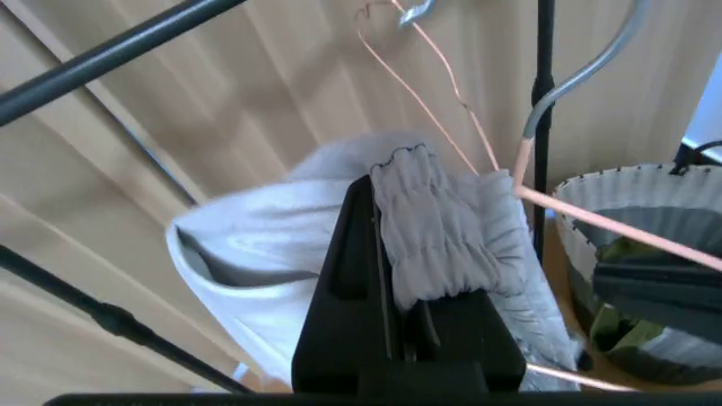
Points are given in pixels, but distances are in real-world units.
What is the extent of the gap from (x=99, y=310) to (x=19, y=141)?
27.7 cm

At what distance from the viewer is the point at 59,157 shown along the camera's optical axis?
0.559m

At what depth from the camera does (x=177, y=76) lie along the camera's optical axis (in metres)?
0.525

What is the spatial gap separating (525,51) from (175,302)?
3.086 feet

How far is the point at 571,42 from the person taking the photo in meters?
0.697

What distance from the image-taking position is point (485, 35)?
0.638m

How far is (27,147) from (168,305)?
1.561 feet

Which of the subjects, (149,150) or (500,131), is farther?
(500,131)

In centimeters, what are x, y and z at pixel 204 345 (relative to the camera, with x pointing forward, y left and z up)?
(104.9, 44.3, -41.3)

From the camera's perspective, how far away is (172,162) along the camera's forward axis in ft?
2.057

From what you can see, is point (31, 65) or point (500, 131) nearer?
point (31, 65)

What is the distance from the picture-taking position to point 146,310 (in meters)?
0.866

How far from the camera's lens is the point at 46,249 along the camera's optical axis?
0.669 m

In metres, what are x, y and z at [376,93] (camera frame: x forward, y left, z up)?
(0.662, -0.032, 0.198)

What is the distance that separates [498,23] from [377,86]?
0.761ft

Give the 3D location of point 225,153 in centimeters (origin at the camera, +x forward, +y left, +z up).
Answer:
(65.5, 23.9, 8.7)

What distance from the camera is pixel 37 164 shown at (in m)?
0.558

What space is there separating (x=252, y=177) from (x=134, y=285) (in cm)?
37.9

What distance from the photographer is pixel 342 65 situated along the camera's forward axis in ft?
1.961

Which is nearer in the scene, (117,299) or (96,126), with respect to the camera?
(96,126)

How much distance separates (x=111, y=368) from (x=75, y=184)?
25.38 inches
